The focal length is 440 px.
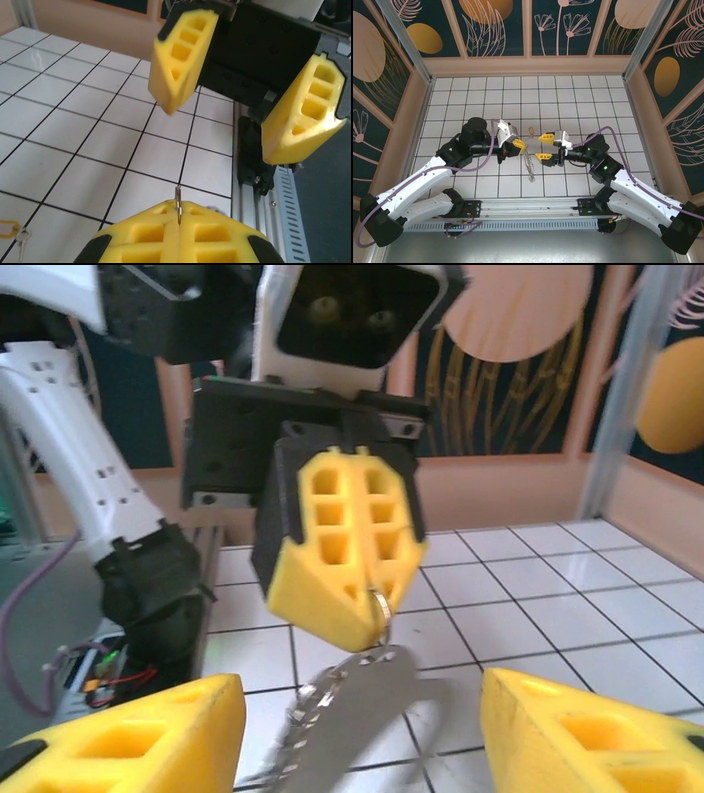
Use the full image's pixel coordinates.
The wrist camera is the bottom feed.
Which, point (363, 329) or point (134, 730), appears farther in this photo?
point (363, 329)

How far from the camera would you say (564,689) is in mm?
77

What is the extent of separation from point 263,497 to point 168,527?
30.8 cm

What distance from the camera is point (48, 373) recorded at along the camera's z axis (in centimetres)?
38.0

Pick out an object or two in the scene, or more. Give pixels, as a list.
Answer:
- keyring (325, 697)
- small wire ring (381, 600)
- small silvery metal keys (299, 727)

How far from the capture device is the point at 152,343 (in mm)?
231

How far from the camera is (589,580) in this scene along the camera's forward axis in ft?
2.08

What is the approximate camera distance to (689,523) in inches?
27.33

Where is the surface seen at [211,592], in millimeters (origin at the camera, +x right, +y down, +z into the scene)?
(-181, 77, 561)

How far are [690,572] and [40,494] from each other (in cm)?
101.7

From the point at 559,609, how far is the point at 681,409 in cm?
41.6

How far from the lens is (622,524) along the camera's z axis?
0.83 metres

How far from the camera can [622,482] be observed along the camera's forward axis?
2.695 ft

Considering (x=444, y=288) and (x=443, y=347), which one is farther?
(x=443, y=347)

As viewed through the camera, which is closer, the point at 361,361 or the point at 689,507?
the point at 361,361

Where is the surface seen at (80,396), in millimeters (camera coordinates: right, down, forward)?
(-251, -127, 399)

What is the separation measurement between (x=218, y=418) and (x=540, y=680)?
12.6cm

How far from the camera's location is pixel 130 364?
0.62 metres
